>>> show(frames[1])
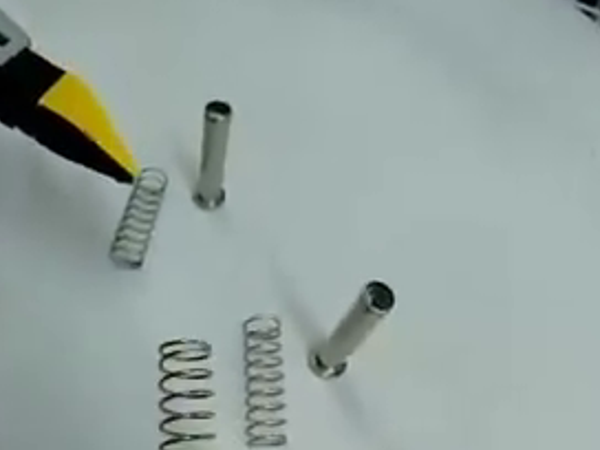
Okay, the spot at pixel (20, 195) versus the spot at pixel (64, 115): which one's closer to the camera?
the spot at pixel (64, 115)

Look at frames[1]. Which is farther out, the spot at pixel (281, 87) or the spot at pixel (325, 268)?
the spot at pixel (281, 87)

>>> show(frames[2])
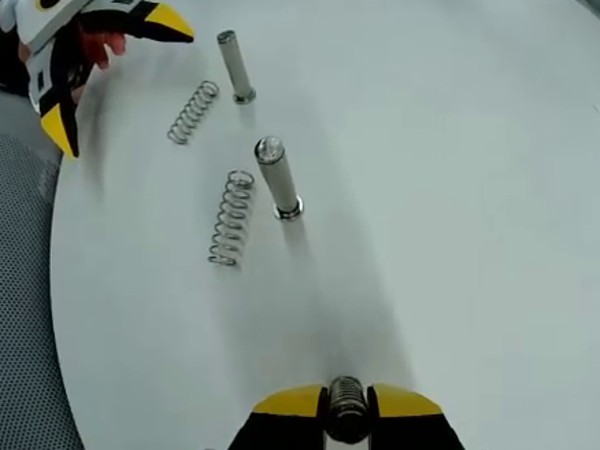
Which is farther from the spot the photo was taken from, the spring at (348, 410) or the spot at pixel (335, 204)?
the spot at pixel (335, 204)

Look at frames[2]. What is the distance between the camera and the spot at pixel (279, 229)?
16 cm

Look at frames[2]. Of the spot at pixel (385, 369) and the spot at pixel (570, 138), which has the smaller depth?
the spot at pixel (385, 369)

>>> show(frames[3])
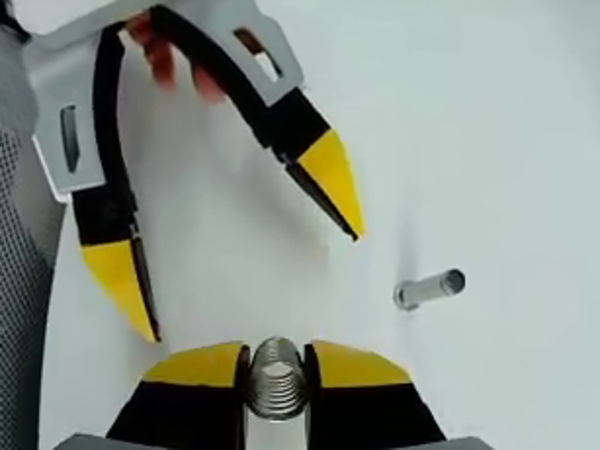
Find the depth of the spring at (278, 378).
11 cm

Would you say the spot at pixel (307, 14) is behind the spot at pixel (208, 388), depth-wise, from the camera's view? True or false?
true

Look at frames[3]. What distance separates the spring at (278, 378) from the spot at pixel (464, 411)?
16 cm

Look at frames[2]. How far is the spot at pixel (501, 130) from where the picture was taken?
17 cm

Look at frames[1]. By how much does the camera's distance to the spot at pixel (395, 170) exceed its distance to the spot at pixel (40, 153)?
6 cm

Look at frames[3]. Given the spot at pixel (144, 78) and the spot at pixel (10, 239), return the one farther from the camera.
the spot at pixel (144, 78)

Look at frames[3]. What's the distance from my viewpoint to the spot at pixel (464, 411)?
21 cm

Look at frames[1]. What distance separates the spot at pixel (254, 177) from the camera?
25 cm

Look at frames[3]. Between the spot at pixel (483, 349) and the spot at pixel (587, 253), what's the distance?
11 cm

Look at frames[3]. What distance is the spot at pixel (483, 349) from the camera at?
22 cm

